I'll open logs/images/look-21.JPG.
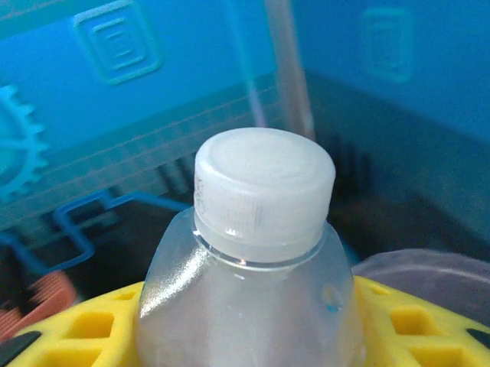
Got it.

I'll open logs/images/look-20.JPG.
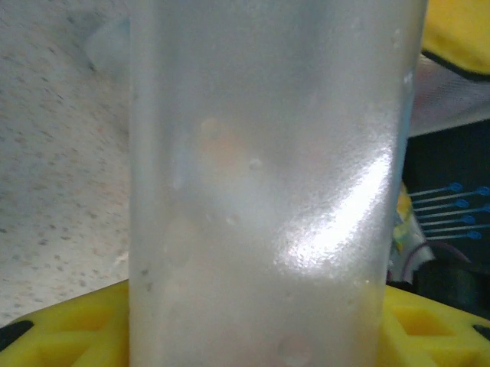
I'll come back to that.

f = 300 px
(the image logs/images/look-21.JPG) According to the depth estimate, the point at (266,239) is 6.1 centimetres from the camera.
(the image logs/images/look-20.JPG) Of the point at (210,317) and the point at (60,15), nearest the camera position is the point at (210,317).
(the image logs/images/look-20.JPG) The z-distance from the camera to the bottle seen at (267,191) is 5.5 centimetres.
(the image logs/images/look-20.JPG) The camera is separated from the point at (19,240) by 16.8 centimetres.
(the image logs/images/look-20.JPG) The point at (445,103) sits 31.1 centimetres from the camera.
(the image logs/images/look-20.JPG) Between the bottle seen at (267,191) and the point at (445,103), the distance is 33.9 centimetres.
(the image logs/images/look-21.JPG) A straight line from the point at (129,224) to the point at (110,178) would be 12.4 centimetres long.
